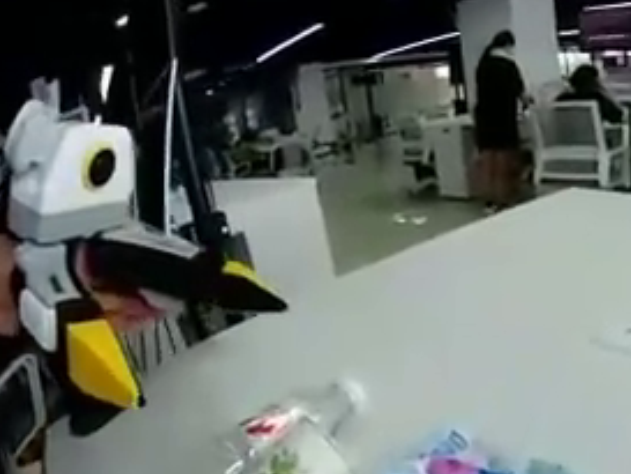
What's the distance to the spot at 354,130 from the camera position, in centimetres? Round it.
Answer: 607cm or so.
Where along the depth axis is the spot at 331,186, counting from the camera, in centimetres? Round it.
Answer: The camera is 560cm from the spot at 331,186.
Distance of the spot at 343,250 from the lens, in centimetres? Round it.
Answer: Its depth is about 361cm.
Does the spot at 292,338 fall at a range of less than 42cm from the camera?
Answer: No
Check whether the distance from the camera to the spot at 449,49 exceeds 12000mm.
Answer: No
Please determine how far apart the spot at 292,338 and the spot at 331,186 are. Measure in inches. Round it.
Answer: roughly 198in
